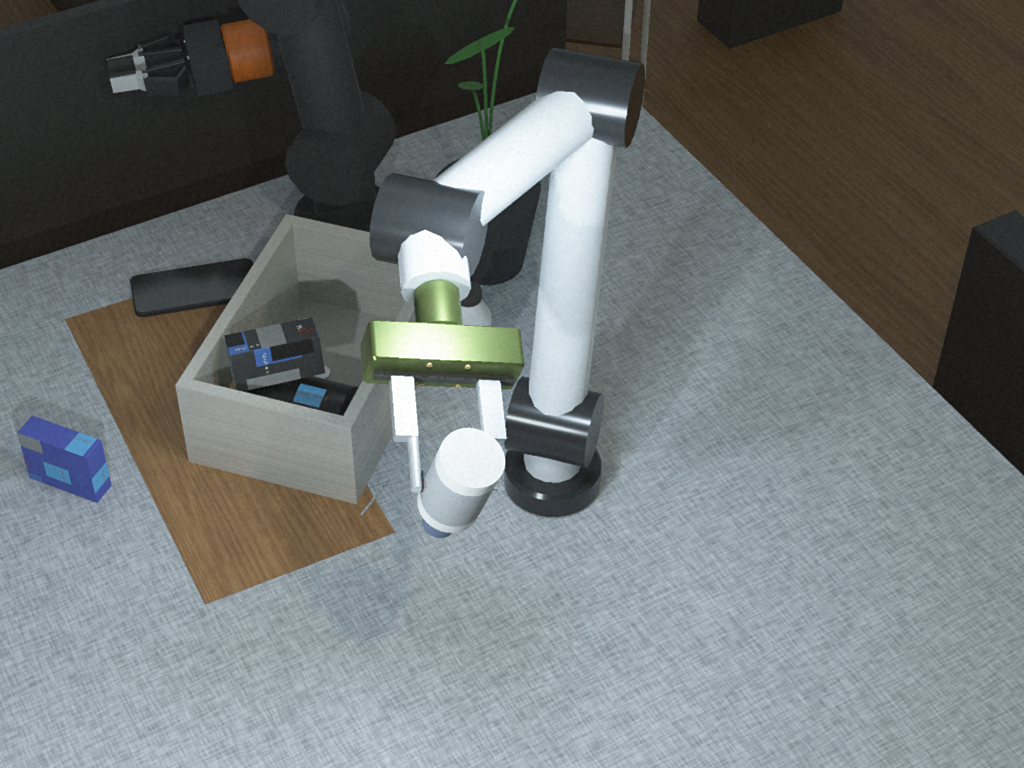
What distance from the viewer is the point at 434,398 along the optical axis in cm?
204.7

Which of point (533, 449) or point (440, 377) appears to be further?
point (533, 449)

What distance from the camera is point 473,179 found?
5.291 ft

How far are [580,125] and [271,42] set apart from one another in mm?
681

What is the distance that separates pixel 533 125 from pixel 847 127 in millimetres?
2264

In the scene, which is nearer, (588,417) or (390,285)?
(588,417)

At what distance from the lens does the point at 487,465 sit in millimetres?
1441

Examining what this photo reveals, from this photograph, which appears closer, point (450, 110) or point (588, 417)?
point (588, 417)

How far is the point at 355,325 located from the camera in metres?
2.127

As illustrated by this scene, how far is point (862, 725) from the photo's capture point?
1.735m

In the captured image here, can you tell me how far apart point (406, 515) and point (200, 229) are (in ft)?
1.816

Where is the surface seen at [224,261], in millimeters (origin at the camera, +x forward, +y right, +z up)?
(2199, -356, 152)

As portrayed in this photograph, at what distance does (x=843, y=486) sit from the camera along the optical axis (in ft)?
6.417

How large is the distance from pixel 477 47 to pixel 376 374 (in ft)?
1.837

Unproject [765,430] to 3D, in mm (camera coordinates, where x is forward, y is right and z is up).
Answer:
(2015, 288, -53)

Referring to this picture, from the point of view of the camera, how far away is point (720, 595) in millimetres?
1847

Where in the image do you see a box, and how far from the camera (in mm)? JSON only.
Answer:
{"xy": [64, 459], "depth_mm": 1898}

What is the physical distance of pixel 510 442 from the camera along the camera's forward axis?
1.870 m
